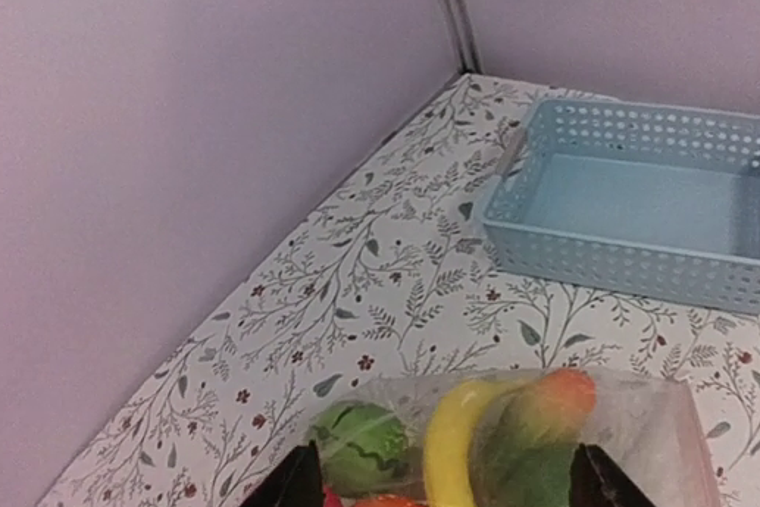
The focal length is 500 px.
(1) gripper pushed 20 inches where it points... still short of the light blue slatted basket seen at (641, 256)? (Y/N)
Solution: N
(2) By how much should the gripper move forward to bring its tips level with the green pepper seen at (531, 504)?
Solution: Approximately 11.9 centimetres.
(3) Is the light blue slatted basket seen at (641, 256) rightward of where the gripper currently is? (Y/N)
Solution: Y
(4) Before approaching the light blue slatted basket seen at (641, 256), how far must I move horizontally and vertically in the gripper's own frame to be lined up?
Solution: It's 16.2 centimetres to the right and 11.2 centimetres down in the gripper's frame.
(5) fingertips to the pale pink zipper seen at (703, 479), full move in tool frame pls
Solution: The hand-frame displacement from the fingertips to the pale pink zipper seen at (703, 479) is 19.8 centimetres to the right, 23.1 centimetres down and 13.6 centimetres forward.
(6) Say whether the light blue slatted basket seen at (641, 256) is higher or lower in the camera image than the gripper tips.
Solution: In the camera image, the light blue slatted basket seen at (641, 256) appears higher than the gripper tips.
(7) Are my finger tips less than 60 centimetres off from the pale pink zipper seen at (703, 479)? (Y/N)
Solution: Y
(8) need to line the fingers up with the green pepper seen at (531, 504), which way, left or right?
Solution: For the green pepper seen at (531, 504), it's right.
